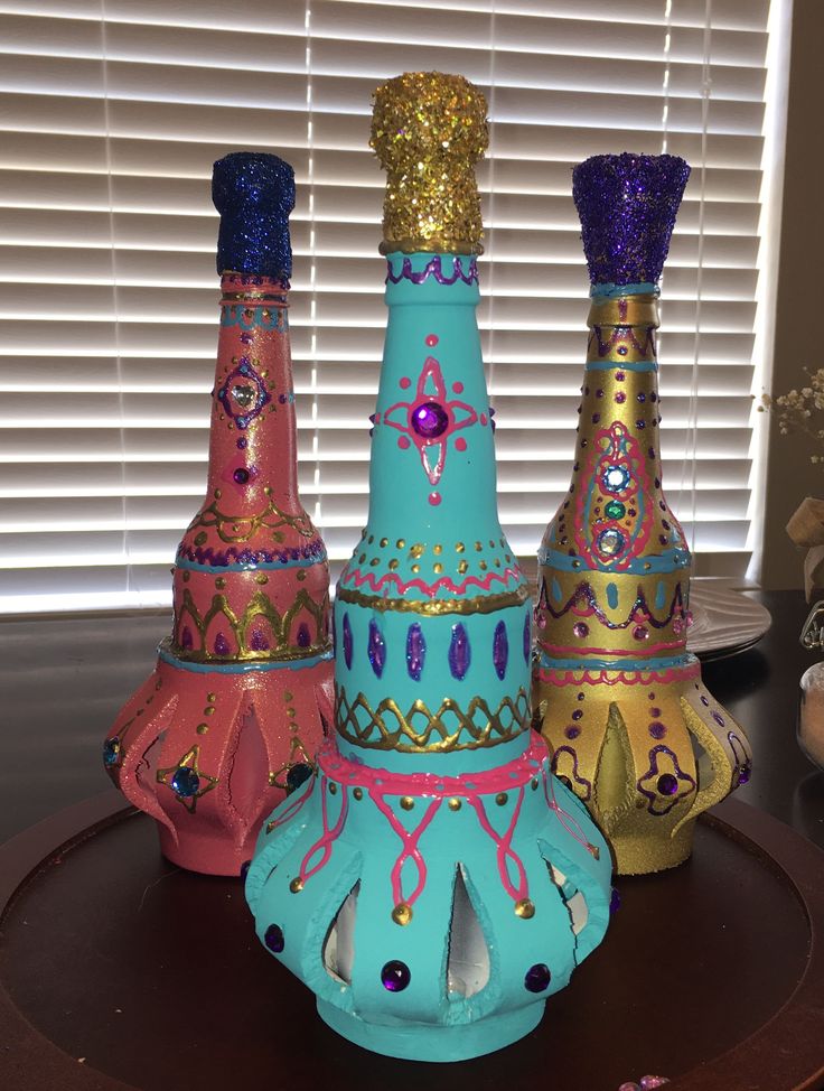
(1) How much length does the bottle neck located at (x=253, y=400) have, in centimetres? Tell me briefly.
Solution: Around 9.1 cm, longest side.
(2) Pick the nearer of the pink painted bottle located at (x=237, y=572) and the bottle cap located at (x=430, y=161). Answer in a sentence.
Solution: The nearer one is the bottle cap.
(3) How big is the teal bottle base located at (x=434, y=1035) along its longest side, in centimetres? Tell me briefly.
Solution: Approximately 6.8 cm.
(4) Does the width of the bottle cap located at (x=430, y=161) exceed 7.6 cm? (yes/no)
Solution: no
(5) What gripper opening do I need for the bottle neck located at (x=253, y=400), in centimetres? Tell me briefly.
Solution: About 3.1 cm across.
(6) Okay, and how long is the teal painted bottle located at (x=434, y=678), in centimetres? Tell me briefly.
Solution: Somewhere around 31.5 cm.
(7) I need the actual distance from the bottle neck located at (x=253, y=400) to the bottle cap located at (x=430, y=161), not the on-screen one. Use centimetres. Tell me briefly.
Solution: Estimated: 15.7 cm.
